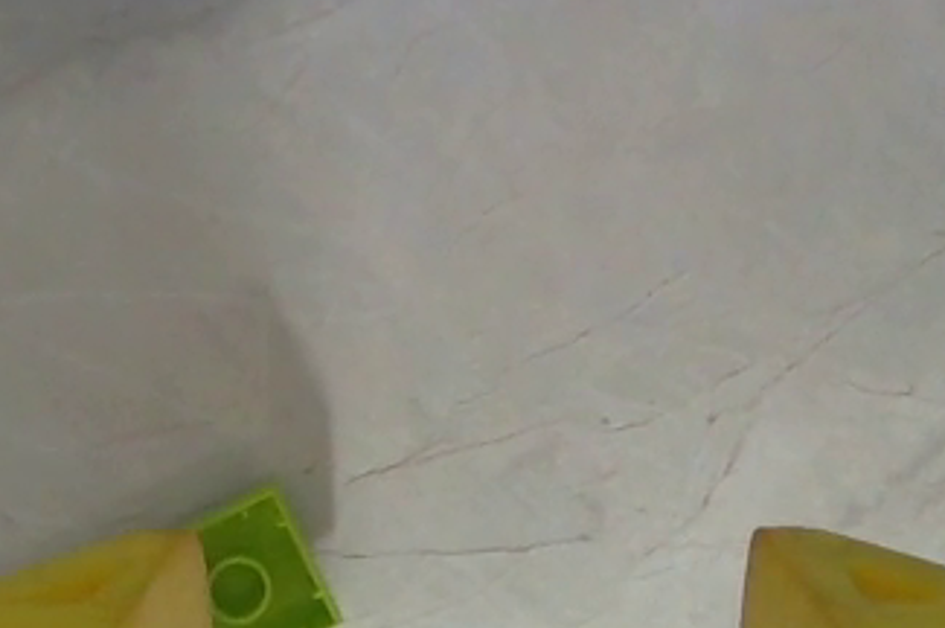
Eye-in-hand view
Input: I need to line up with the lime-green lego at x=271, y=606. How far sideways?
A: left by 0.040 m
B: right by 0.040 m
Output: A
Input: fingertips to the lime-green lego at x=271, y=606, forward component along the approach axis only?
A: 0.368 m
B: 0.709 m
C: 0.099 m
D: 0.191 m
Output: C
Input: Based on the hand-eye camera, up or down to aim at the lime-green lego at x=271, y=606?
A: up
B: down
Output: B
